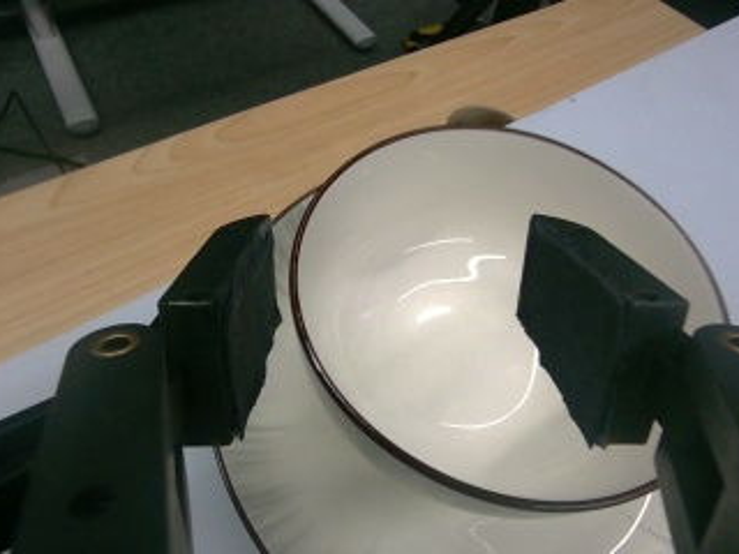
Distance from camera to pixel 366,483: does it exceed 0.27 m?
A. Yes
B. No
B.
Estimate depth: pixel 301,405.
A. 0.08 m
B. 0.04 m
C. 0.35 m
D. 0.17 m
D.
What depth does the camera see pixel 40,268 at?
A. 0.22 m
B. 0.39 m
C. 1.24 m
D. 0.70 m
A.
Find the distance between pixel 333,527 and the camera.
A. 0.15 m
B. 0.28 m
C. 0.54 m
D. 0.08 m
A.
What depth would a depth sensor at the camera report for pixel 502,435?
A. 0.67 m
B. 0.09 m
C. 0.34 m
D. 0.18 m
D.
Pixel 539,190 vs pixel 174,24: is the first one farther from the camera?
A. No
B. Yes
A.
